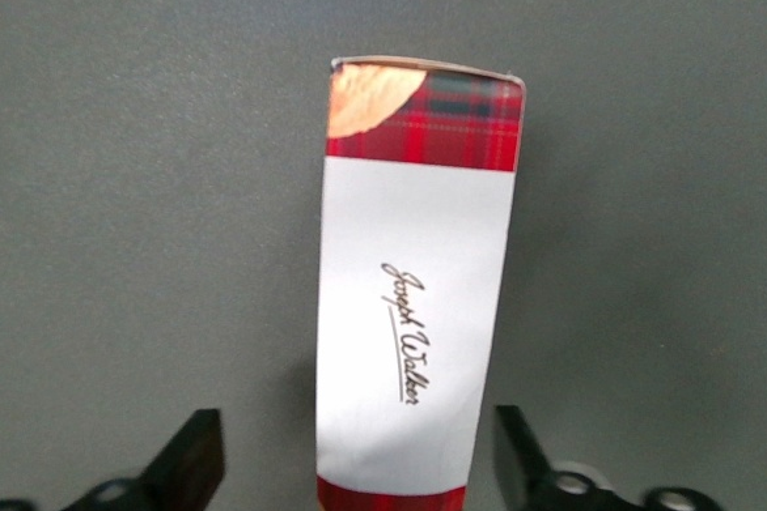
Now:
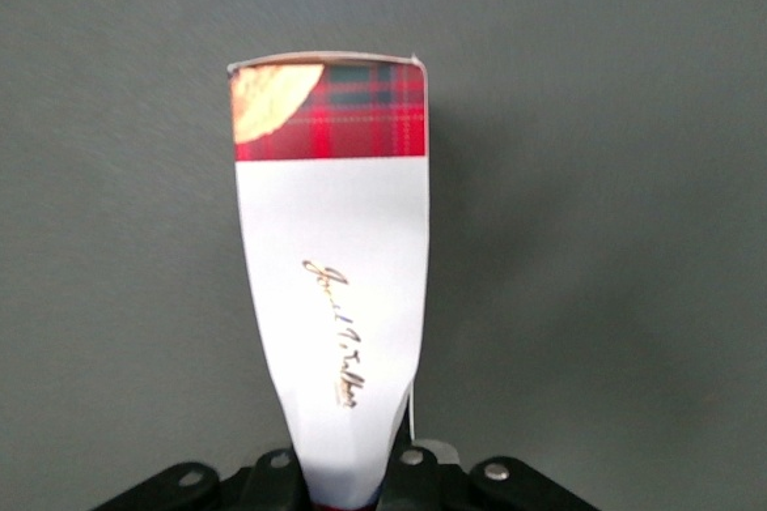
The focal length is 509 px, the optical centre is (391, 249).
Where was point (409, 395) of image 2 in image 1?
moved
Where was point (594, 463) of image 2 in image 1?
[595, 437]
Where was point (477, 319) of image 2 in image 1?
hidden
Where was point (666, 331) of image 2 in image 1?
[662, 285]
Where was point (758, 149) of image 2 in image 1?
[748, 73]
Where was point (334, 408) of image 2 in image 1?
moved
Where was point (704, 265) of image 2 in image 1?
[699, 209]
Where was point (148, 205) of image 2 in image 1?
[82, 186]
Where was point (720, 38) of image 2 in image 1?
out of view
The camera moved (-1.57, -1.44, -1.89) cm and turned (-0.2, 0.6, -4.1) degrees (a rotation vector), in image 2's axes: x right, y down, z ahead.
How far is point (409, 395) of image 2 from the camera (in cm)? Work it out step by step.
Match in image 1: it moved, so can't triangulate
Estimated depth: about 12.2 cm
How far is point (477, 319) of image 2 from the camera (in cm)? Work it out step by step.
Match in image 1: hidden, so can't triangulate
Estimated depth: about 21.1 cm
